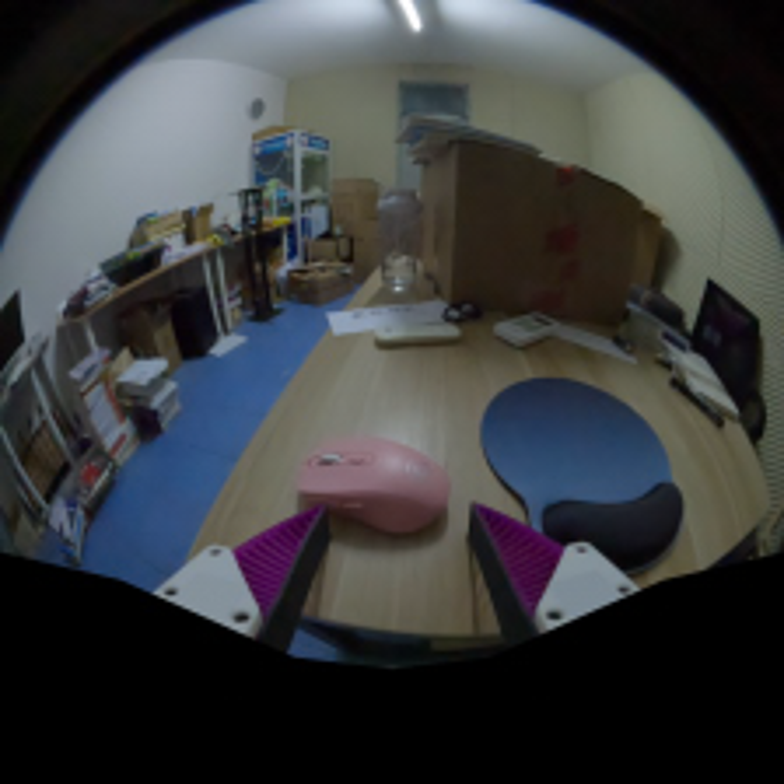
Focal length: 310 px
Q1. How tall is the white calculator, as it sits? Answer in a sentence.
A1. In this pose, the height of the white calculator is 2.0 centimetres.

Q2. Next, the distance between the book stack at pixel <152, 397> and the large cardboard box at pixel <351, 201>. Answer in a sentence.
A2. The actual distance between the book stack at pixel <152, 397> and the large cardboard box at pixel <351, 201> is close to 263.0 centimetres.

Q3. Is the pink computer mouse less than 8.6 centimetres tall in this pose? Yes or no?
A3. yes

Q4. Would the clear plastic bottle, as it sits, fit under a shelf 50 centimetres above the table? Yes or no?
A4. yes

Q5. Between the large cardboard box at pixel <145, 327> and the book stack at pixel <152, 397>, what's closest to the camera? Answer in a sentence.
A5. Of the large cardboard box at pixel <145, 327> and the book stack at pixel <152, 397>, the one in front from the camera's view is the book stack.

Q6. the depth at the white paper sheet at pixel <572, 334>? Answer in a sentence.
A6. Along the camera's viewing axis, the white paper sheet at pixel <572, 334> is 47.7 centimetres out.

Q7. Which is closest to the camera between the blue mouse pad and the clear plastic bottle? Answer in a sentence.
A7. In the comparison between the blue mouse pad and the clear plastic bottle, the closer to the camera is the blue mouse pad.

